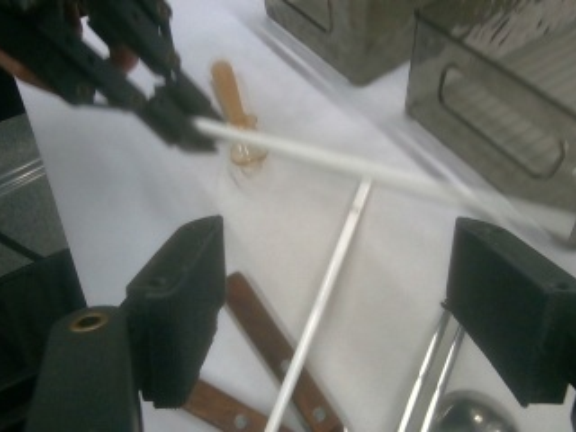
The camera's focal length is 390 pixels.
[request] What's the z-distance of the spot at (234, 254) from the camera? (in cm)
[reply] It's about 24.1 cm away.
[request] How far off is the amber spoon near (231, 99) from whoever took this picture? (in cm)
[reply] 30.9 cm, roughly.
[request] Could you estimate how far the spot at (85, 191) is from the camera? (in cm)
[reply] 28.6 cm from the camera.
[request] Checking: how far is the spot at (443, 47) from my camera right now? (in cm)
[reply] Approximately 21.9 cm.
